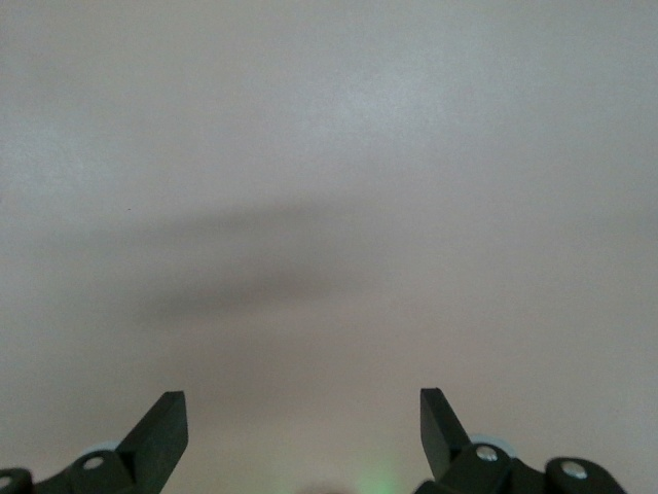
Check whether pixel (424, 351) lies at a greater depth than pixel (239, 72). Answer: Yes.
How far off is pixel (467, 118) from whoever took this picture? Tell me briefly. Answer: Pixel (467, 118) sits 52.3 cm from the camera.
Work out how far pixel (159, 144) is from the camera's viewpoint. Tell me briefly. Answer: Measured from the camera, pixel (159, 144) is 52.6 cm away.
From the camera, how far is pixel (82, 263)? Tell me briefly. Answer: In camera coordinates, pixel (82, 263) has a depth of 56.1 cm.
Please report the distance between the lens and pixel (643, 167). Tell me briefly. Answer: Relative to the camera, pixel (643, 167) sits at a depth of 54.0 cm.
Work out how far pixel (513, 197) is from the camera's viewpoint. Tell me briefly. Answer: Seen from the camera, pixel (513, 197) lies at a depth of 54.8 cm.
